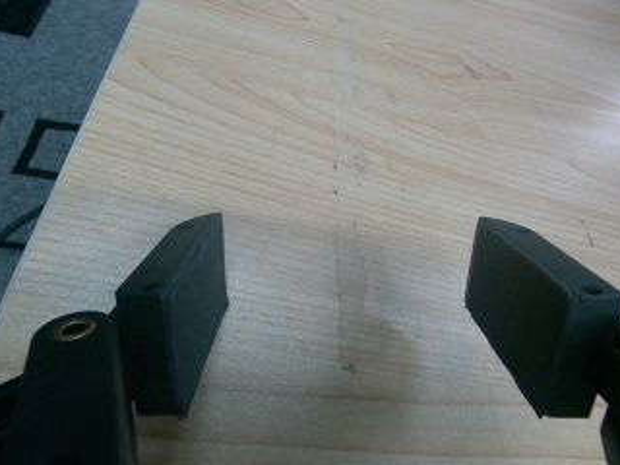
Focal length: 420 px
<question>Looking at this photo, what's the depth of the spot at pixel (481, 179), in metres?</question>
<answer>Around 0.156 metres</answer>
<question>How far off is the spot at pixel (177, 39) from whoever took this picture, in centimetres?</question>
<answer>Around 15.3 centimetres</answer>
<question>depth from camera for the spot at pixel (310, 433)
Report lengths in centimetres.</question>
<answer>Around 9.6 centimetres</answer>
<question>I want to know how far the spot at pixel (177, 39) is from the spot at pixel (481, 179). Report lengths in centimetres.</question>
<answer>Around 12.3 centimetres</answer>
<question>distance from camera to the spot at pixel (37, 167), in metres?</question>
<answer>Around 0.767 metres</answer>
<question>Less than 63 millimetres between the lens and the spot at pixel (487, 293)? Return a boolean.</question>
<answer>False</answer>
